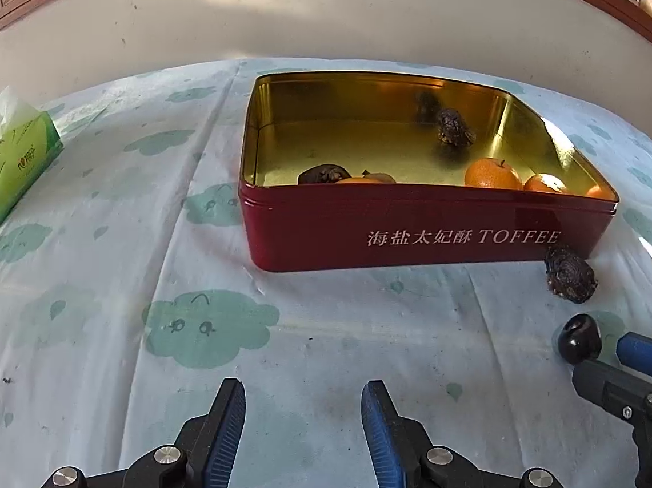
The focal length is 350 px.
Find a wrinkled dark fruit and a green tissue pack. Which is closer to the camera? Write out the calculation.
Wrinkled dark fruit: pixel (323, 174), depth ≈ 19.8 cm
Green tissue pack: pixel (15, 146), depth ≈ 23.3 cm
Comparison: 19.8 < 23.3
Closer to the camera: wrinkled dark fruit
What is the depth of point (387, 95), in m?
0.268
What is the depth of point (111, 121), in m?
0.336
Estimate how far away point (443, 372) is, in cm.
14.4
